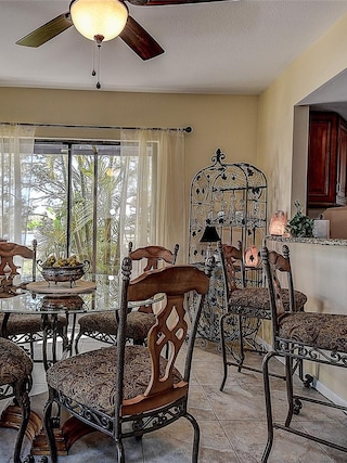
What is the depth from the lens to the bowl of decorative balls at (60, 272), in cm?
219.9
